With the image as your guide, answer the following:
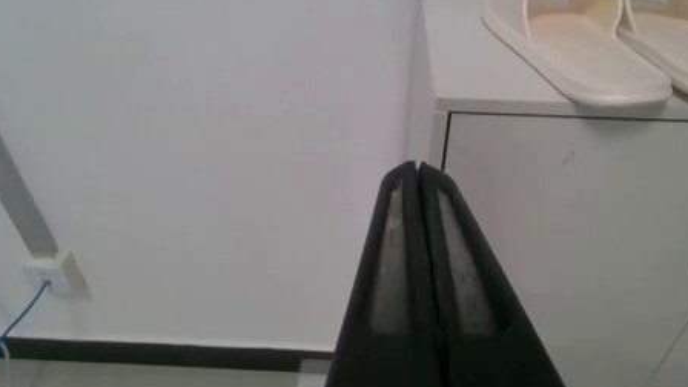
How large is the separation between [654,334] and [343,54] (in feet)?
1.030

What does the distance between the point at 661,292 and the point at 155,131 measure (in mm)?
428

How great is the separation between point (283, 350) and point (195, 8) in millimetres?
435

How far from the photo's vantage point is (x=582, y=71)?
22.3cm

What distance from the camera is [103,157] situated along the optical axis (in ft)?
1.624

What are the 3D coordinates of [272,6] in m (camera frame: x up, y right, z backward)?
(0.148, -0.056, -0.402)

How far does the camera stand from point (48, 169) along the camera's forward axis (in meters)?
0.508

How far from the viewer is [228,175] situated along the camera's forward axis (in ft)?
1.638

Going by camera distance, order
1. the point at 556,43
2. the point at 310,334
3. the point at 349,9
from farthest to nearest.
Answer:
the point at 310,334
the point at 349,9
the point at 556,43

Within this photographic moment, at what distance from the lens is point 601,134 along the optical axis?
22.8 cm

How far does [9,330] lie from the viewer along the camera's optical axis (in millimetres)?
652

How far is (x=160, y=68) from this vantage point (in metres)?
0.437

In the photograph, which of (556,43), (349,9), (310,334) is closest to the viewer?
(556,43)

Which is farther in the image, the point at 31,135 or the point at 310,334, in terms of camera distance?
the point at 310,334

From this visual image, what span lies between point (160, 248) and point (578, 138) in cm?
46.4

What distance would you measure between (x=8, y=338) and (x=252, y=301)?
1.120 feet

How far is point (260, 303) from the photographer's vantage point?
61.1 centimetres

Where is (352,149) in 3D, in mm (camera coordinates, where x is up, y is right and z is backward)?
(41, 8, -471)

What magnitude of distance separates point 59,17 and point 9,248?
294mm

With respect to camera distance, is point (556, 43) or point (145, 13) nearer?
point (556, 43)

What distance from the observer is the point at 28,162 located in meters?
0.505

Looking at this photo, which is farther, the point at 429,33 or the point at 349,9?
the point at 349,9

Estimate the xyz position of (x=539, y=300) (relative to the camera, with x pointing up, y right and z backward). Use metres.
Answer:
(-0.067, 0.122, -0.303)
